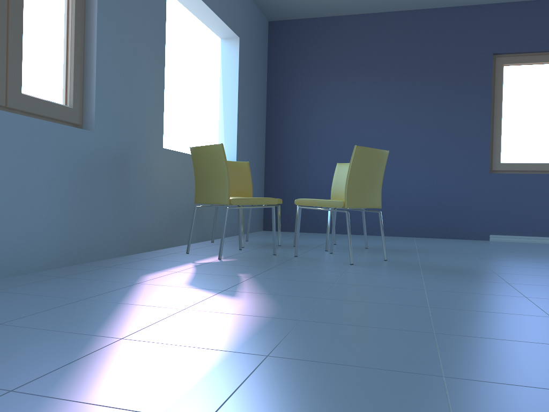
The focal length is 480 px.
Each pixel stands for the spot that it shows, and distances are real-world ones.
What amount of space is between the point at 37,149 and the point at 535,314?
217cm

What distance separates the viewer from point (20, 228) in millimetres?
2121

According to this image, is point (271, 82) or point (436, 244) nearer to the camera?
point (436, 244)

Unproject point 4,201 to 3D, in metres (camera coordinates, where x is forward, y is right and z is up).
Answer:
(2.03, -1.15, 0.02)

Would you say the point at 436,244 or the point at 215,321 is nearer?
the point at 215,321

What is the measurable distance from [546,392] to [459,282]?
134 centimetres

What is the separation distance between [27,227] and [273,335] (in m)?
1.44

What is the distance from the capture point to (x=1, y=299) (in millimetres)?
1636

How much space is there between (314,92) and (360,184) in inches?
114

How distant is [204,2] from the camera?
12.9ft

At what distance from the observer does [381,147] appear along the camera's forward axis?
532cm

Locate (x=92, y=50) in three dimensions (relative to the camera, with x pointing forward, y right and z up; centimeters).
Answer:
(260, -100, 85)

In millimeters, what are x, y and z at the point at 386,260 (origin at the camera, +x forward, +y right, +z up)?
(3016, 713, -349)

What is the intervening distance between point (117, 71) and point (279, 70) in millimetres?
3122

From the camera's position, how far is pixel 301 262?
2.85 m

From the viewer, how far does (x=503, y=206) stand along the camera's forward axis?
4988 mm

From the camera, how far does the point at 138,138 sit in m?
3.02

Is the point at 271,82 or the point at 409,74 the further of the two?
the point at 271,82

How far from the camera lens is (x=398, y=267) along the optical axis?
2.73 m

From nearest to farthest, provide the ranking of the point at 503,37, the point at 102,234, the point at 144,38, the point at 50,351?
the point at 50,351 < the point at 102,234 < the point at 144,38 < the point at 503,37

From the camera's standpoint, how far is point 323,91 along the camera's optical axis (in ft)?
18.0

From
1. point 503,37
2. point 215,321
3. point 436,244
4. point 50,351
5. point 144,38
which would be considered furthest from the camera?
point 503,37

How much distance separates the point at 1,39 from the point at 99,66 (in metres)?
0.61
